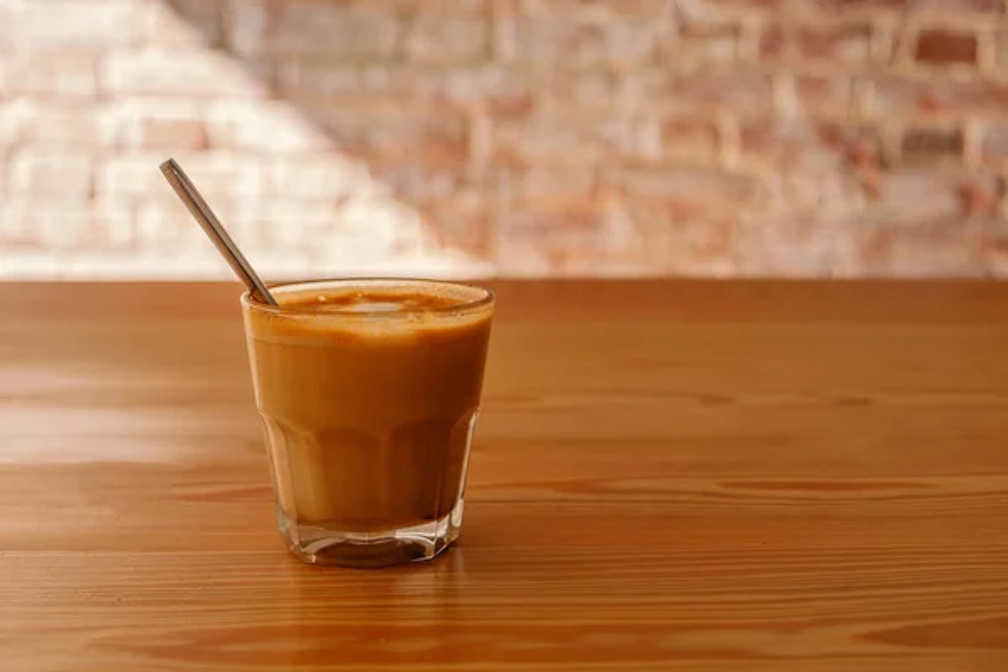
**Question:** Grasp planning: width of the clear glass tumbler seen at x=370, y=414? Give it in inches. No need to be exact. Say it as you would aloud.
**Answer:** four inches

**Question:** How far back from the lens is the glass rim seen at x=368, y=279? Give it in inches. No need to be exact. Say it as you would aloud.
**Answer:** twenty-five inches

**Question:** how long is the thing, the glass rim seen at x=368, y=279
Give it in inches. No need to be exact. Say it as you would aloud.
**Answer:** three inches

